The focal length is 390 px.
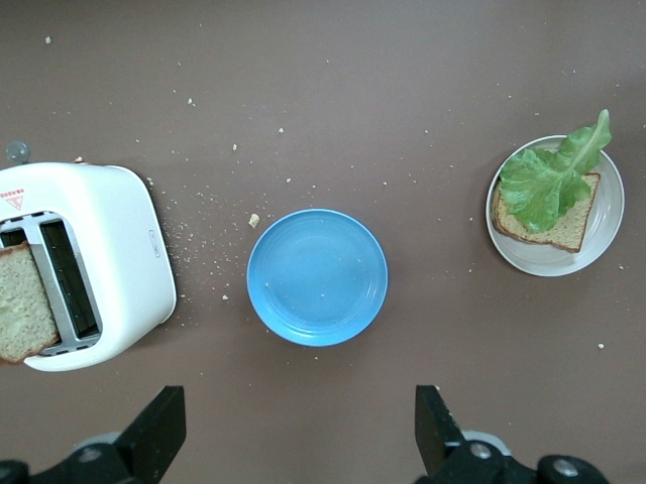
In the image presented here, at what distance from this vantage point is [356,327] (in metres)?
0.565

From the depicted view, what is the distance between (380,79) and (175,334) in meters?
0.472

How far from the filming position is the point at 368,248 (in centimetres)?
55.5

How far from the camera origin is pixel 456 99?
0.544 metres

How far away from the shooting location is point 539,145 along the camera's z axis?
54.3cm

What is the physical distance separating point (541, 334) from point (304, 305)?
364mm

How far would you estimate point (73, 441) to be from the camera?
0.601 meters

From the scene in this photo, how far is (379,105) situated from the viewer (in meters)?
0.542

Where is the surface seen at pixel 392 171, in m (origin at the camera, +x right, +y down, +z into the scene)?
(0.093, -0.106, 0.556)

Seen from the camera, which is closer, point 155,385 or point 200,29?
point 200,29

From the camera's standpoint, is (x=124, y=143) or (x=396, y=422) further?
(x=396, y=422)

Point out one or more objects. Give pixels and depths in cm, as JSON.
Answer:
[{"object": "plate", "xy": [608, 229], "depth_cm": 55.6}]

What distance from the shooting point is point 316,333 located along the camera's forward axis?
56.9 centimetres

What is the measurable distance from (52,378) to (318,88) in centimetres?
58.2

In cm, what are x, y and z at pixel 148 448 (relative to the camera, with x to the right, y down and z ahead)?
(-5.5, 6.2, 11.9)

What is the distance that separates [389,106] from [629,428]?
62.6cm

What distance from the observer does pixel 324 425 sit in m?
0.606
